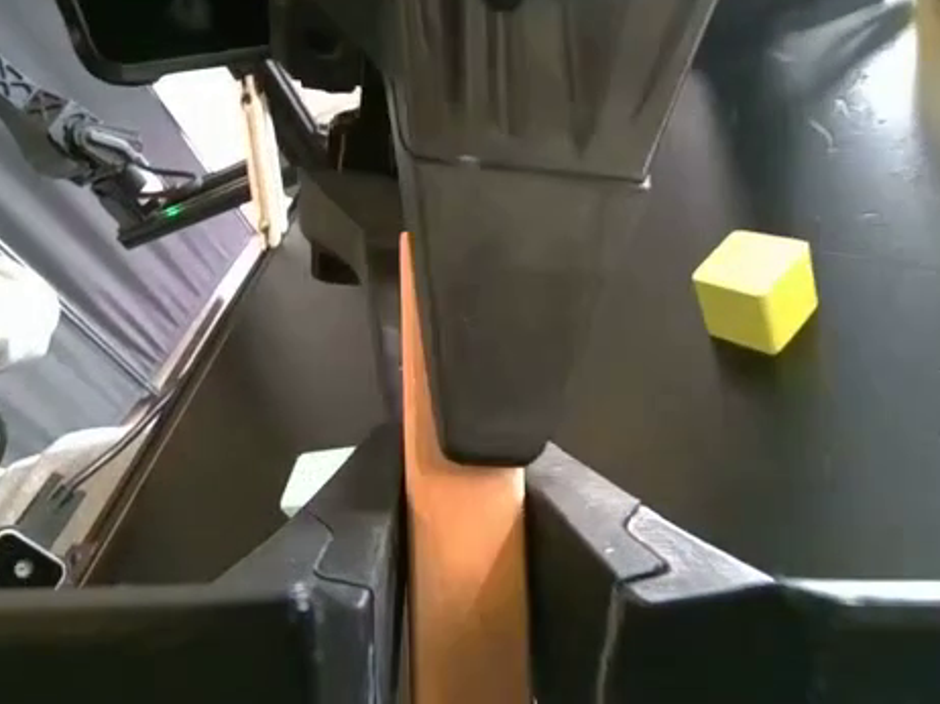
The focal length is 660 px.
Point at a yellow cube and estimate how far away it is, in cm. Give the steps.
Pixel: (755, 283)
Opposite edges: (694, 281), (816, 302)
Size in pixels = √((816 - 694)² + (302 - 281)²) = 124 px
Actual size ≈ 4.7 cm
Distance from the camera = focal length × actual size / size in pixels = 660 × 4.7 / 124 = 25.0 cm
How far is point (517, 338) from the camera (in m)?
0.079
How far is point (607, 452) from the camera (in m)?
0.250
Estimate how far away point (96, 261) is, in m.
2.162
